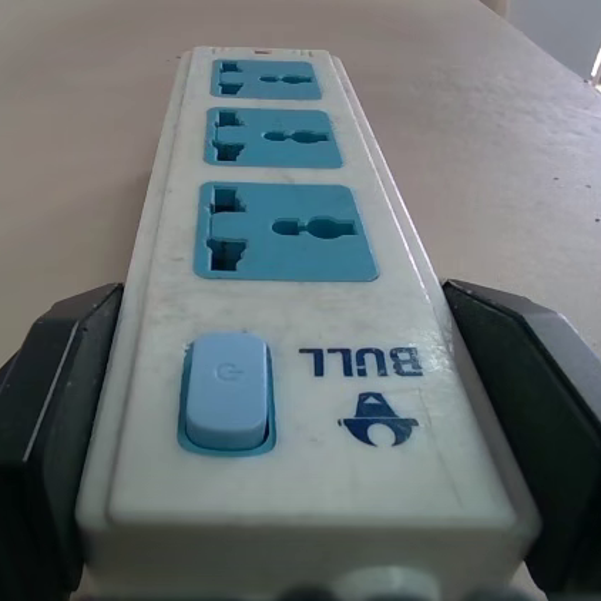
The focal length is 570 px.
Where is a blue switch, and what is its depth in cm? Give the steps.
Position in the image: (227, 392)
Edges: (180, 393), (272, 393)
Size in pixels = 272 − 180 = 92 px
Actual size ≈ 1.2 cm
Distance = focal length × actual size ÷ size in pixels = 570 × 1.2 ÷ 92 = 7.4 cm
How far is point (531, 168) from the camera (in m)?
0.203
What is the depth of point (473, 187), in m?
0.193
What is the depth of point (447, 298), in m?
0.097
